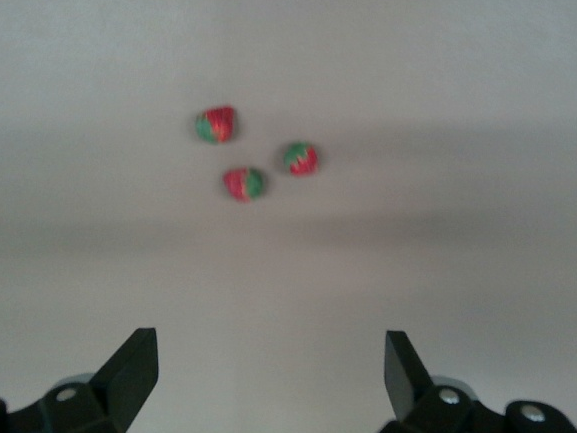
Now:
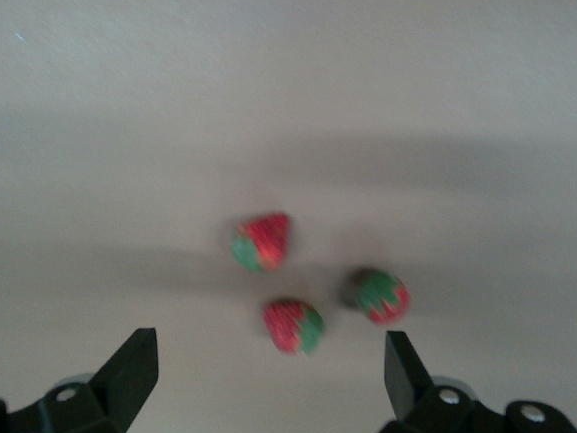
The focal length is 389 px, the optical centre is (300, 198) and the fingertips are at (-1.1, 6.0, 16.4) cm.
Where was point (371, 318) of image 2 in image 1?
[291, 170]
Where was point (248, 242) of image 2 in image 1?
[205, 122]
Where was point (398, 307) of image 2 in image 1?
[307, 161]
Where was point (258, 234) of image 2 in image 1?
[212, 117]
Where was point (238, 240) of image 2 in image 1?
[198, 122]
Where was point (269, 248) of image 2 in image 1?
[220, 125]
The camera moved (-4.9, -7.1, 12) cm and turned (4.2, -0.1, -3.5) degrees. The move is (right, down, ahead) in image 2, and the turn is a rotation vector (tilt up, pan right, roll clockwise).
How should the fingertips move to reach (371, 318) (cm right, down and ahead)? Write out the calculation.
Same point in image 1: (291, 170)
Lens distortion: small
With the camera's turn undone = (291, 170) rotated by (-4.2, 0.1, 3.5) degrees = (293, 198)
Shift in y = 198 − 318 = -120 px
Pixels from centre = 198 − 198 = 0 px
Depth = (focal length × move down − pixels from centre × move ahead) ÷ shift = (389 × (-7.1) − 0 × 12) ÷ (-120) = (-2761.9 − 0) ÷ (-120) = -2761.9 ÷ (-120) = 23.0 cm
Right of the camera = (x − centre x) × depth ÷ focal length = (371 − 300) × 23.0 ÷ 389 = 4.2 cm
Down from the camera = (y − centre y) × depth ÷ focal length = (318 − 198) × 23.0 ÷ 389 = 7.1 cm
Offset = (right, down, depth) − fingertips = (4.2, 7.1, 23.0) − (-1.1, 6.0, 16.4) = (5.3, 1.1, 6.6) cm
Between the fingers? no
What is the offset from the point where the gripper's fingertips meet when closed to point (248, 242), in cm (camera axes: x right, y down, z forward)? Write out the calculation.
Same point in image 1: (205, 122)
Lens distortion: small
With the camera's turn undone = (205, 122) rotated by (-4.2, 0.1, 3.5) degrees = (211, 146)
Shift in y = 146 − 242 = -96 px
Pixels from centre = 146 − 198 = -52 px
Depth = (focal length × move down − pixels from centre × move ahead) ÷ shift = (389 × (-7.1) − (-52) × 12) ÷ (-96) = (-2761.9 − (-624)) ÷ (-96) = -2137.9 ÷ (-96) = 22.3 cm
Right of the camera = (x − centre x) × depth ÷ focal length = (248 − 300) × 22.3 ÷ 389 = -3.0 cm
Down from the camera = (y − centre y) × depth ÷ focal length = (242 − 198) × 22.3 ÷ 389 = 2.5 cm
Offset = (right, down, depth) − fingertips = (-3.0, 2.5, 22.3) − (-1.1, 6.0, 16.4) = (-1.9, -3.5, 5.9) cm
Between the fingers? no
